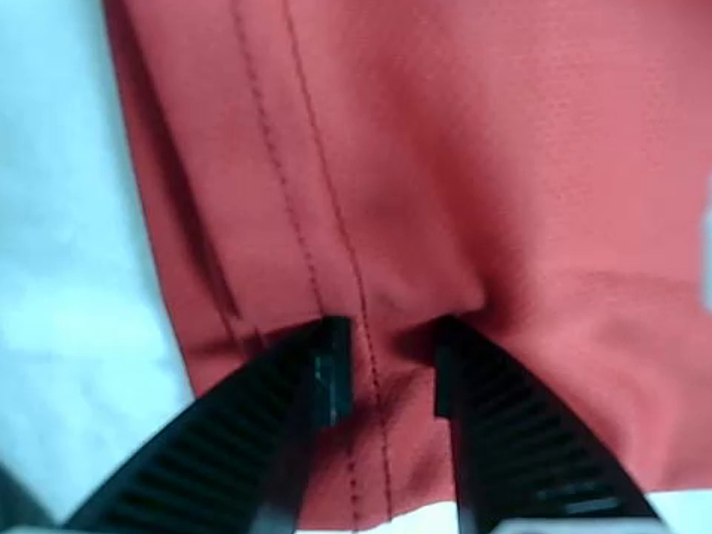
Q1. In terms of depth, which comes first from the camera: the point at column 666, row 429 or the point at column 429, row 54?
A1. point at column 429, row 54

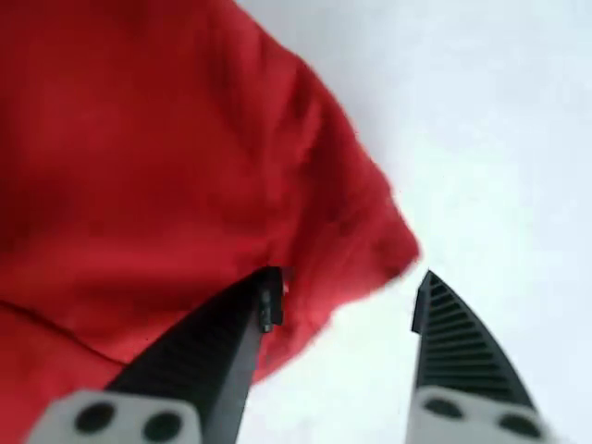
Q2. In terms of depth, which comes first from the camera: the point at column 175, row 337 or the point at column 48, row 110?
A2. point at column 175, row 337

